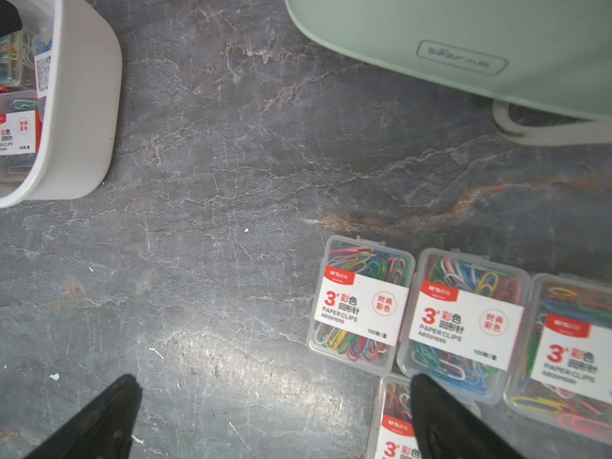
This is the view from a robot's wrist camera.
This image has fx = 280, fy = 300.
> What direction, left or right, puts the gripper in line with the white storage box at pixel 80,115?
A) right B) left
B
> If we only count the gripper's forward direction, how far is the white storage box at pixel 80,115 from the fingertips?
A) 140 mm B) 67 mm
A
